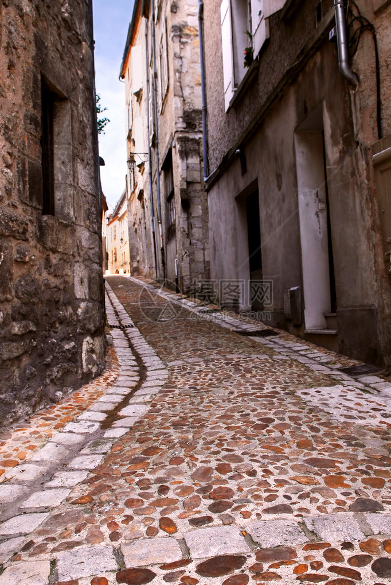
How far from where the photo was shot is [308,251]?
6.22 m

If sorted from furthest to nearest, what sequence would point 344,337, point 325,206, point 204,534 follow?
point 325,206 → point 344,337 → point 204,534

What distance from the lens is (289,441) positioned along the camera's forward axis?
9.43ft

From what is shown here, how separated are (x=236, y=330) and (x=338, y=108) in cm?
342

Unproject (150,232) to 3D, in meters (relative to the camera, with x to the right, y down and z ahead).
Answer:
(-1.85, -2.46, 20.75)

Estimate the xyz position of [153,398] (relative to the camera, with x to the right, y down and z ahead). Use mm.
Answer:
(-344, 869, 4092)

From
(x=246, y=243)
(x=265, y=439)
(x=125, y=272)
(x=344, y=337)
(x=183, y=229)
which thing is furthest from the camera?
(x=125, y=272)

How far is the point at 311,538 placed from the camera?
185 centimetres

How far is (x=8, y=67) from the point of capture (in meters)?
3.35

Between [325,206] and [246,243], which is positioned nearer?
[325,206]

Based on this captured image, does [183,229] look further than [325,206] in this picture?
Yes

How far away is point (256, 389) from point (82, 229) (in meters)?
2.12

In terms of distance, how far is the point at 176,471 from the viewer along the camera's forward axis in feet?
8.44

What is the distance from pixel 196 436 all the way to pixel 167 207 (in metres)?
13.4

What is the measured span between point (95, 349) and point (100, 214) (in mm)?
1480

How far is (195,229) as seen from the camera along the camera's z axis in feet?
42.4

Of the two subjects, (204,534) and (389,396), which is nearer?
(204,534)

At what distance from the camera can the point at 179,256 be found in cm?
1300

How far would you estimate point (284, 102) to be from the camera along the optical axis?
665cm

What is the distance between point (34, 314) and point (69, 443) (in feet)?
3.23

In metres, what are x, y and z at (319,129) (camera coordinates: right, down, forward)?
(1.56, -2.05, 6.30)

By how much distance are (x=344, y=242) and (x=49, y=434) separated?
343cm

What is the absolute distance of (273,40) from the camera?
23.4 ft
